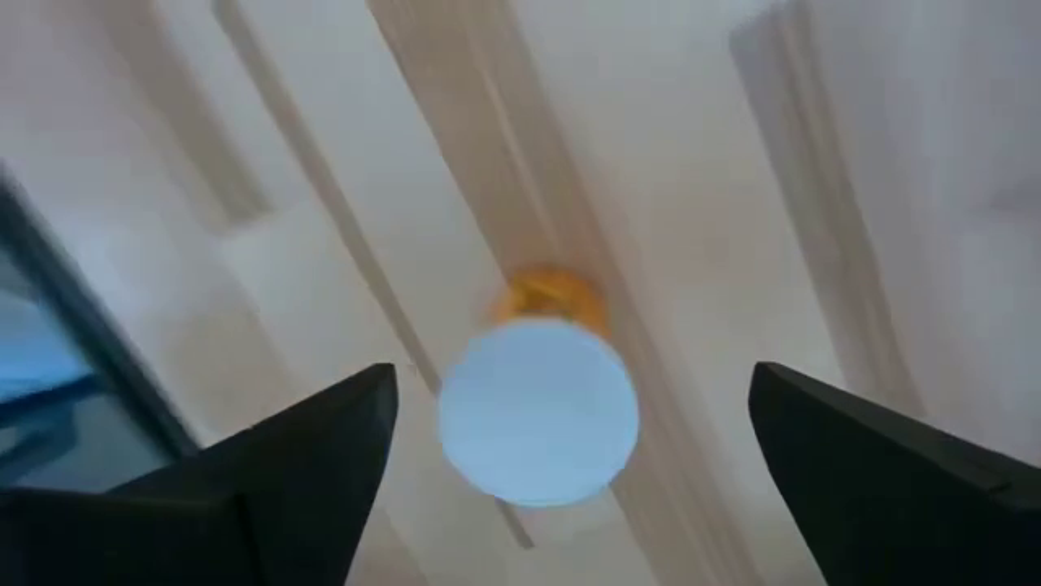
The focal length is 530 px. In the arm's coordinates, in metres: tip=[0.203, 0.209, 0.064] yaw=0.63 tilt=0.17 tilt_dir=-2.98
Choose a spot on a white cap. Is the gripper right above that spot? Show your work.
White cap: at (540, 411)
Spot straight below the gripper: (582, 371)
Offset right in the picture ≈ -0.010 m
Offset up in the picture ≈ -0.010 m
Picture right, in the arm's axes = (cos(yaw), sin(yaw)) = (cos(0.63), sin(0.63)) = (0.808, 0.589)
Picture up, in the arm's axes = (-sin(yaw), cos(yaw)) = (-0.589, 0.808)
Move = offset right * picture right + offset up * picture up = -0.010 * (0.808, 0.589) + (-0.010) * (-0.589, 0.808) = (-0.002, -0.014) m
Target = tip + move = (0.203, 0.209) + (-0.002, -0.014) = (0.201, 0.195) m
Length of the move = sqrt((-0.002)^2 + (-0.014)^2) = 0.014 m
Lined up (within 0.02 m)? 0.014 < 0.02, so yes
